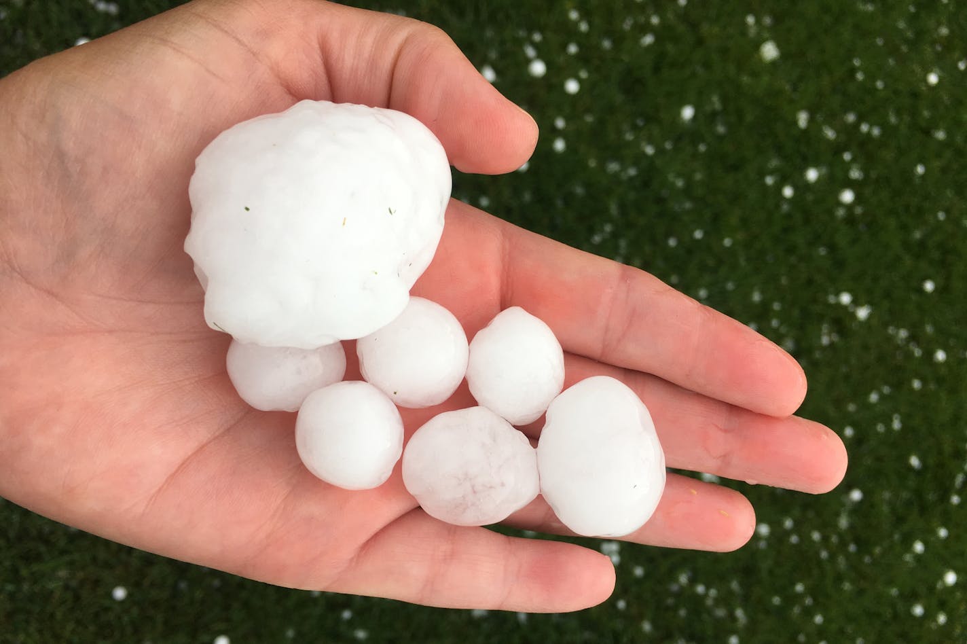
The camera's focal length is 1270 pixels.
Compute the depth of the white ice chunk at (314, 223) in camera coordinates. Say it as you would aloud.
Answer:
Twenty-seven centimetres.
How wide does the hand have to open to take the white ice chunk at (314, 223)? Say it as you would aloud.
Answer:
Six centimetres.
